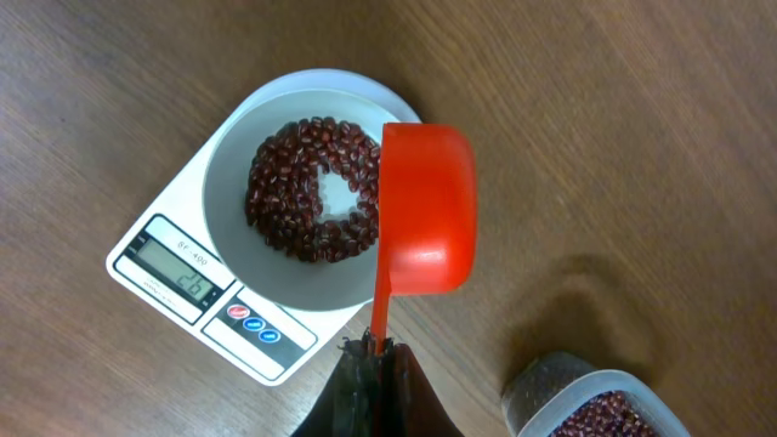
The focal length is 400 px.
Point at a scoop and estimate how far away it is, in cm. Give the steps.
Location: (427, 192)
Edges: (379, 237), (475, 242)
Apparent size = sqrt((475 - 379)^2 + (242 - 237)^2) = 96 px
Physical size ≈ 2.7 cm
Depth = focal length * physical size / apparent size = 400 * 2.7 / 96 = 11.2 cm
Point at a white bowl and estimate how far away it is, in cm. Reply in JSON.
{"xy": [322, 285], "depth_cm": 23.6}
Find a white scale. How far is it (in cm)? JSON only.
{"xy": [268, 335], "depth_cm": 28.8}
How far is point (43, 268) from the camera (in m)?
0.28
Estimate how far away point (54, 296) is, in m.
0.28
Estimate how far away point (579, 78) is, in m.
0.30
